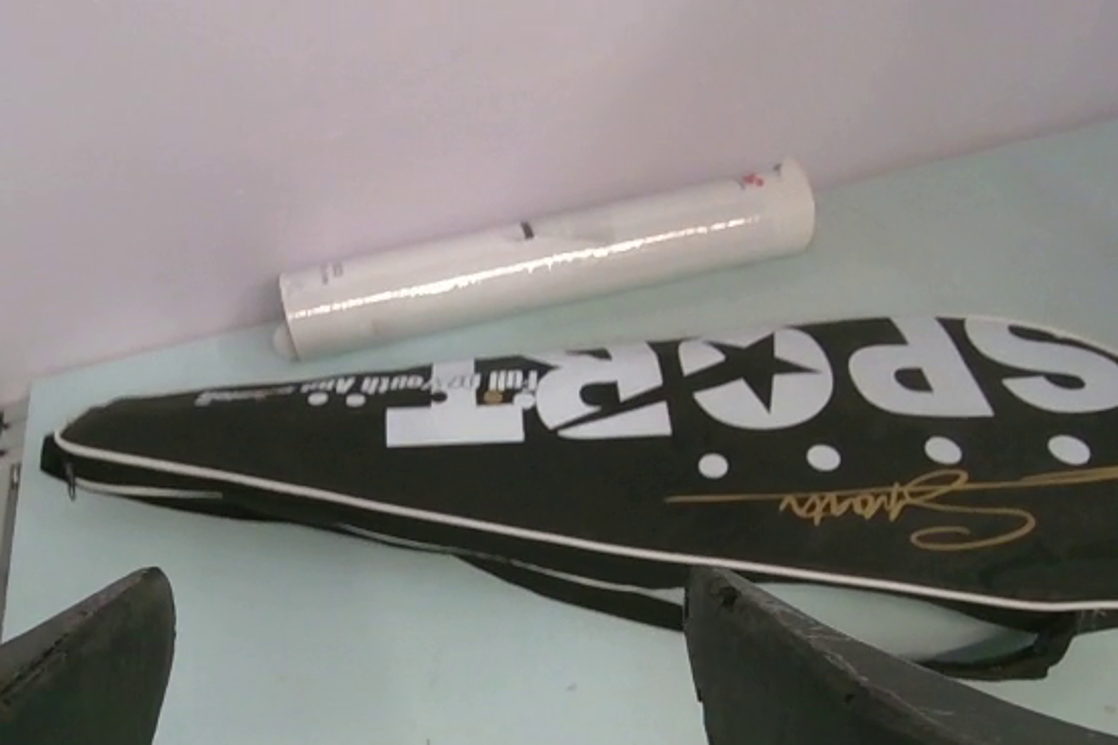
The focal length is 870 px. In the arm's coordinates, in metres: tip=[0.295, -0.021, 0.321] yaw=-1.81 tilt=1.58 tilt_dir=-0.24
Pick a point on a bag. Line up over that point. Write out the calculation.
Bag: at (948, 460)
Spot straight below the gripper: below the image
Gap right in the image ≈ 0.254 m
Gap up in the image ≈ 0.242 m
Image right, in the arm's axes = (cos(yaw), sin(yaw)) = (cos(-1.81), sin(-1.81)) = (-0.237, -0.972)
Image up, in the arm's axes = (-sin(yaw), cos(yaw)) = (0.972, -0.237)
Move = gap right × image right + gap up × image up = 0.254 × (-0.237, -0.972) + 0.242 × (0.972, -0.237) = (0.175, -0.304) m
New position = tip + move = (0.295, -0.021) + (0.175, -0.304) = (0.470, -0.325) m
Length of the move = √(0.175² + (-0.304)²) = 0.351 m
Lined up already (within 0.02 m)? 0.351 ≥ 0.02, so no
